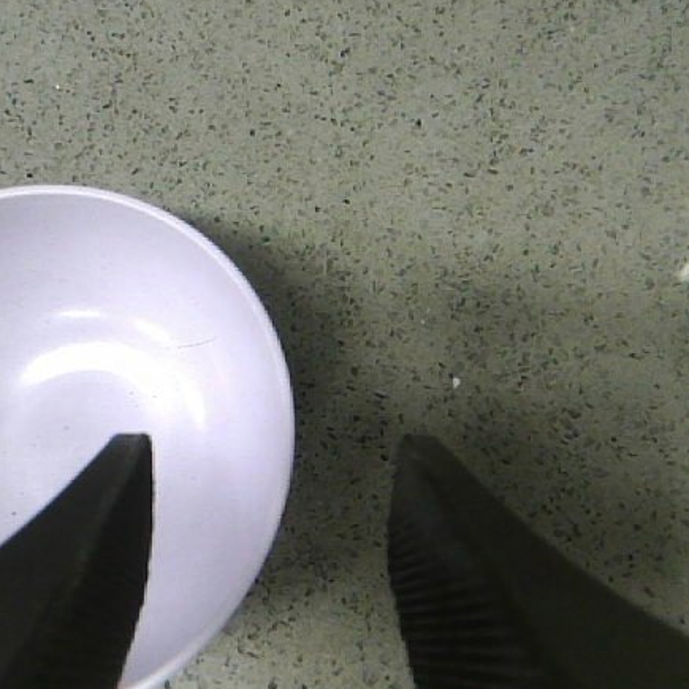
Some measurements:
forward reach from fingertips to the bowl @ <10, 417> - 11.3 cm
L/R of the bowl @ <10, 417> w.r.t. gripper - left
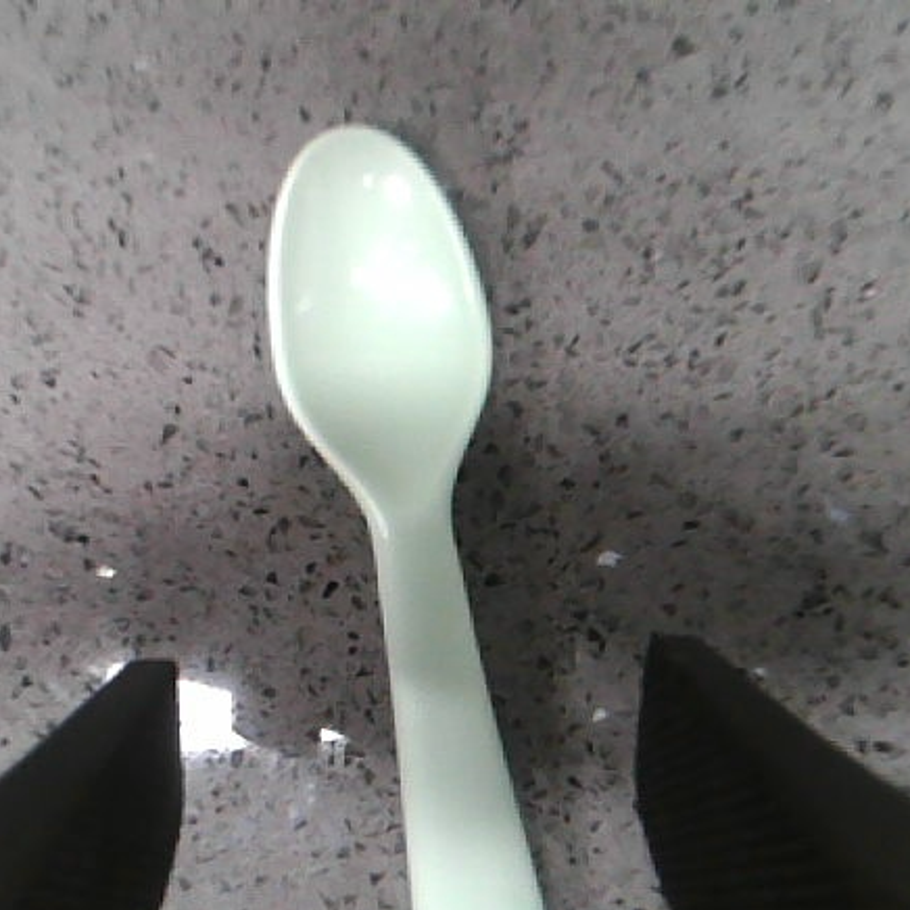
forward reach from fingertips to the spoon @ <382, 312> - 5.2 cm
